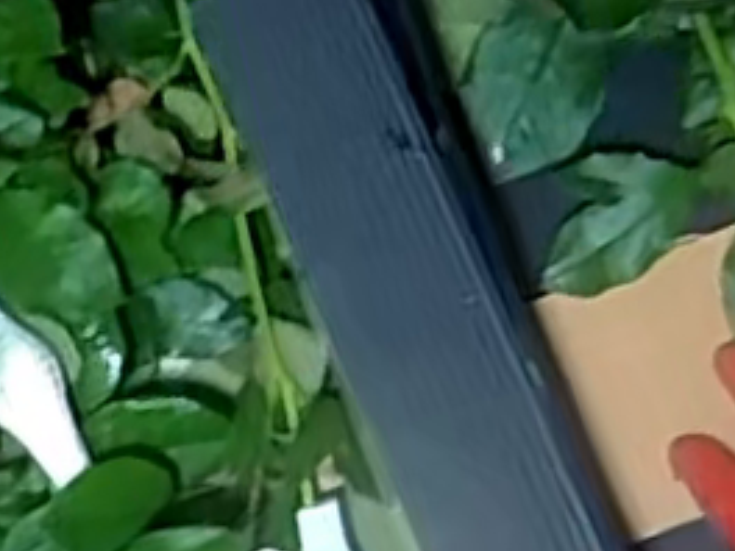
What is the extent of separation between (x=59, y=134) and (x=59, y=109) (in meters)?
0.014

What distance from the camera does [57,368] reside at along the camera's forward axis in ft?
1.784

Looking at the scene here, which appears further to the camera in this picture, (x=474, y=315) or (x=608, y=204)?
(x=608, y=204)

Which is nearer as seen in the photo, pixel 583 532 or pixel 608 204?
pixel 583 532

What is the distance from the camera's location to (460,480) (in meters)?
0.423

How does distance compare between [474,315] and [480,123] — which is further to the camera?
[480,123]

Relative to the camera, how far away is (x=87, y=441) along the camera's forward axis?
54.4cm

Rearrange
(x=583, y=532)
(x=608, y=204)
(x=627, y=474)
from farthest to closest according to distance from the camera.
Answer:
(x=627, y=474) > (x=608, y=204) > (x=583, y=532)

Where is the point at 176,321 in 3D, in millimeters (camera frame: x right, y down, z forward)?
(-68, 16, 574)

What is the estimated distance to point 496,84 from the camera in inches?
20.14

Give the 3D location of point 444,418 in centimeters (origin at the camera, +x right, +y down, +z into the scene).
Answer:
(2.0, 3.8, 42.6)

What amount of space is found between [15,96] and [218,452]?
14.3cm

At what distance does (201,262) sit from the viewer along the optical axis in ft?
1.911

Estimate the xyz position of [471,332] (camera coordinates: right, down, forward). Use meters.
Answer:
(0.028, 0.015, 0.432)

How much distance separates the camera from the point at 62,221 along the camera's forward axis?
554 mm

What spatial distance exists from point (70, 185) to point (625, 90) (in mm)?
189

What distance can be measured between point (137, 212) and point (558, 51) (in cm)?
15.5

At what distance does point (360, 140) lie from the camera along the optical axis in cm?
43.9

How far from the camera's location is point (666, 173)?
0.489 m

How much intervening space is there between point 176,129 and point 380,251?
6.21 inches

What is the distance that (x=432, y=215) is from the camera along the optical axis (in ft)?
1.438

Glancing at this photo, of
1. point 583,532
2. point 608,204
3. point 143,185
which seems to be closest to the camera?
point 583,532
